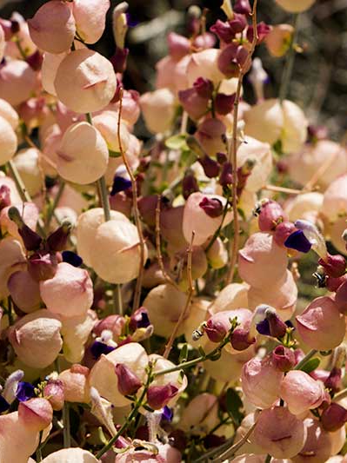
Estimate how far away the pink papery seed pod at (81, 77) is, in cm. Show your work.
Edge pixels: (85, 48), (85, 114)
True span ≈ 2.1 cm
Apparent span = 114 − 48 = 66 px
Focal length ≈ 2250 px
Distance from the camera = focal length × true span ÷ apparent span = 2250 × 2.1 ÷ 66 = 71.6 cm
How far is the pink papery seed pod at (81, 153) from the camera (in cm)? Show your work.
Edge pixels: (81, 121), (81, 185)
True span ≈ 2.0 cm
Apparent span = 185 − 121 = 64 px
Distance from the camera = focal length × true span ÷ apparent span = 2250 × 2.0 ÷ 64 = 70.3 cm
